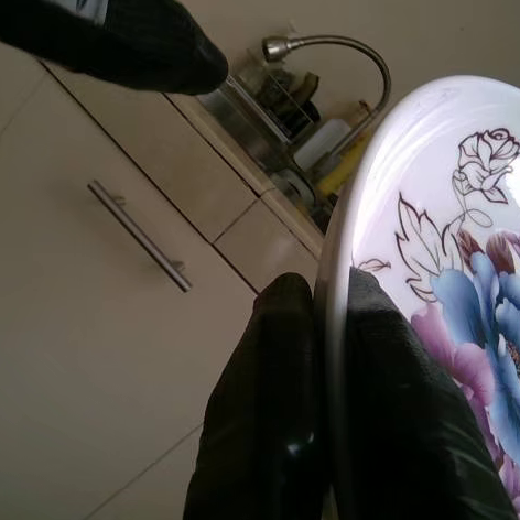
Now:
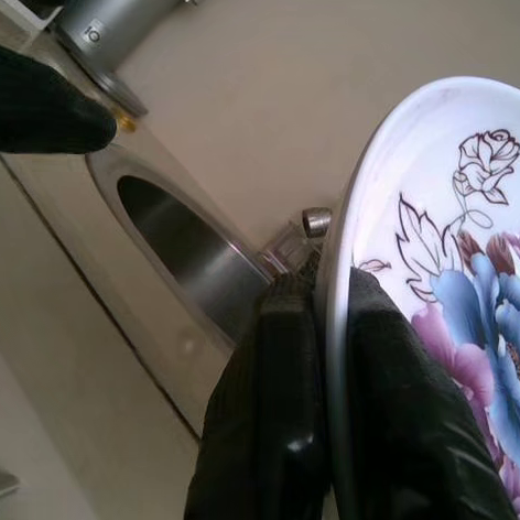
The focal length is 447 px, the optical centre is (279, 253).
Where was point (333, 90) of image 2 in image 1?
out of view
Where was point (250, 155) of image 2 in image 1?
out of view
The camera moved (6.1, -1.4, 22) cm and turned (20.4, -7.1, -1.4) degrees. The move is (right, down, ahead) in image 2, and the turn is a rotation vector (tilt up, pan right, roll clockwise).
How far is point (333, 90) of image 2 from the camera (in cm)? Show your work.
In image 1: out of view, so can't triangulate
Depth by eye ≈ 87.5 cm
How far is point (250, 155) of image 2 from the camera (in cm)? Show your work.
In image 1: out of view, so can't triangulate
Depth by eye ≈ 89.8 cm
